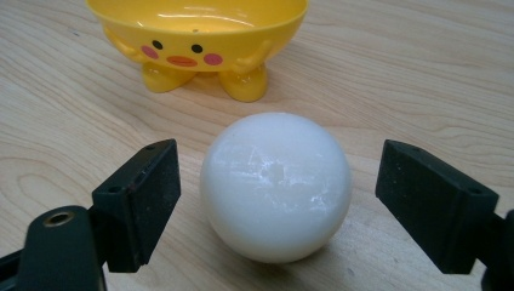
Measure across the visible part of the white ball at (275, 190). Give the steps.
Physical span ≈ 6.5 cm
Endpoints: (275, 113), (275, 262)
Span in pixels = 262 - 113 = 149 px
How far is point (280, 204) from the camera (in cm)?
9.9
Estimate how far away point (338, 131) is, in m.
0.163
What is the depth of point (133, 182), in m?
0.069
